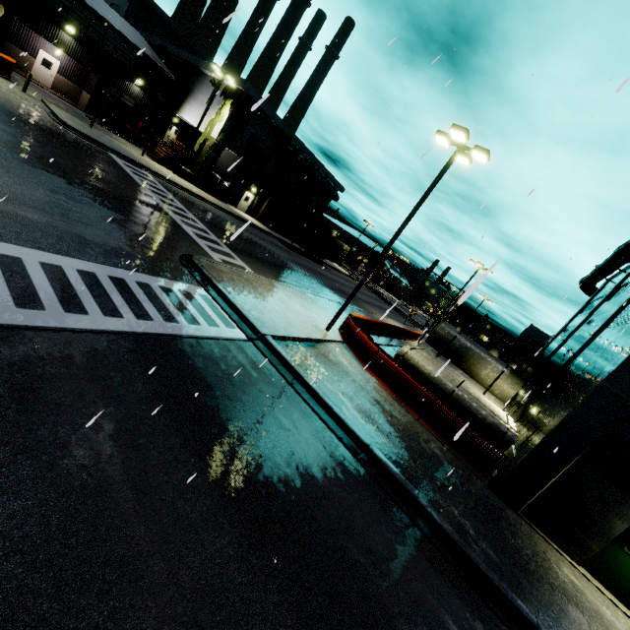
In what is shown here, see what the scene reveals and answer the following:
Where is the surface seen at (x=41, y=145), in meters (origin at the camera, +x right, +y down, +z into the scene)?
(-12.03, -7.48, 13.88)

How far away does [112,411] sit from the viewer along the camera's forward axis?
481cm

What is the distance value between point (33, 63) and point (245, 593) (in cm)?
4214

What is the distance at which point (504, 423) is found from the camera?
12.6 meters

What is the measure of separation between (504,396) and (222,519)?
1792cm

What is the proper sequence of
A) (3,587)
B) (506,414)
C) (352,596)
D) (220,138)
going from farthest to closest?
(220,138) → (506,414) → (352,596) → (3,587)

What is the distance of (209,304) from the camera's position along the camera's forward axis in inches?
404

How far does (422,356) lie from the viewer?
15234mm

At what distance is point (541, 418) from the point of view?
13.4 meters

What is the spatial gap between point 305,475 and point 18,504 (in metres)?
4.28

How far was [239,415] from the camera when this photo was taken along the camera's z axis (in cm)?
651

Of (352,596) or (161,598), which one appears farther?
(352,596)

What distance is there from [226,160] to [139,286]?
32716mm

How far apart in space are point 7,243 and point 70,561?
265 inches

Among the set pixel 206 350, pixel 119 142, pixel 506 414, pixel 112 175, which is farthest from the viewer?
pixel 119 142

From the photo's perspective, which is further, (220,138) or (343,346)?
(220,138)

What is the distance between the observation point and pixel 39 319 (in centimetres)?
548

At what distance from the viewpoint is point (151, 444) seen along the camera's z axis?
4.73 m

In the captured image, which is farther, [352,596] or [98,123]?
[98,123]

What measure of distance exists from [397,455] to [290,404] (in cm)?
411

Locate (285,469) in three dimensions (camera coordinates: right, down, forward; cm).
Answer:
(-55, 294, 602)

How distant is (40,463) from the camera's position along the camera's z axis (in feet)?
12.0

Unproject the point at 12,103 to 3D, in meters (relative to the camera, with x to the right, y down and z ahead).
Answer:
(-16.20, -11.30, 16.86)
